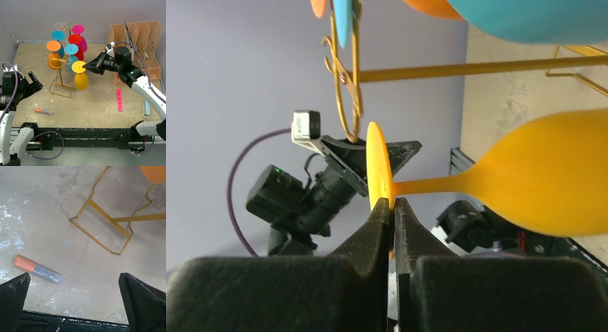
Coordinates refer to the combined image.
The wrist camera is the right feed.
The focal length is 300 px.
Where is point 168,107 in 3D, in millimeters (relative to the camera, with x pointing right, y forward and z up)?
(-448, 626, 120)

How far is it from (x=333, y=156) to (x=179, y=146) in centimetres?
47.6

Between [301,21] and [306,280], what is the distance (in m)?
0.68

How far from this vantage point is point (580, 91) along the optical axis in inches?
16.01

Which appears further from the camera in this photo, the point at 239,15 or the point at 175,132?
the point at 175,132

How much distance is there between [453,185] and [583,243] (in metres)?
0.39

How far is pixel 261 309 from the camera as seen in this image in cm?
3.1

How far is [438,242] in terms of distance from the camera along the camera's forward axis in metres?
0.09

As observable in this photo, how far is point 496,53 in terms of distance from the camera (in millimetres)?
581

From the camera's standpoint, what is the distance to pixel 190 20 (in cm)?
57.8

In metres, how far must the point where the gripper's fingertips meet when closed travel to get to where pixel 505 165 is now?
0.06

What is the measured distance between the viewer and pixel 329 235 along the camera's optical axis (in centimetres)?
47.5

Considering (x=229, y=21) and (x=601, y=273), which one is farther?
(x=229, y=21)

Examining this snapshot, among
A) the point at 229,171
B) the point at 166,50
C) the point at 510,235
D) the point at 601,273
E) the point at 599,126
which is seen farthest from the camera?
the point at 229,171

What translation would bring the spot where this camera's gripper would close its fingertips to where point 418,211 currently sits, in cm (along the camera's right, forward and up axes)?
(9.3, 74.1, -11.7)

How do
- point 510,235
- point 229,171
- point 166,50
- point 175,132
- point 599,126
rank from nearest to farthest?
1. point 599,126
2. point 510,235
3. point 166,50
4. point 175,132
5. point 229,171

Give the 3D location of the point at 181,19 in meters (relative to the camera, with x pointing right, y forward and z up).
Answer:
(-0.387, 0.575, 0.276)

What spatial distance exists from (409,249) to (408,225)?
0.02 m

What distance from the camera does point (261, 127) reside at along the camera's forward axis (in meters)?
0.68

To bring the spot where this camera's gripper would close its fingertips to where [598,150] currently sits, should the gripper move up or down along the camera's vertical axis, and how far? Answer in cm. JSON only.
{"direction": "up", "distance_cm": 2.5}

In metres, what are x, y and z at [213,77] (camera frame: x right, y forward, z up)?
(-0.356, 0.623, 0.180)

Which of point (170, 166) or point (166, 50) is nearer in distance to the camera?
point (166, 50)

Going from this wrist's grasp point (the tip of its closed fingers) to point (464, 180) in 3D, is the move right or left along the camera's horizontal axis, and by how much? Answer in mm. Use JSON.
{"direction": "right", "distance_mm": 39}

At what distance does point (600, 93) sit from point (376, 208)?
0.39 m

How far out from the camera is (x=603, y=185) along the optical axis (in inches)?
5.56

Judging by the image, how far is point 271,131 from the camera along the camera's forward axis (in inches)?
27.29

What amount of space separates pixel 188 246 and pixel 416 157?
0.62m
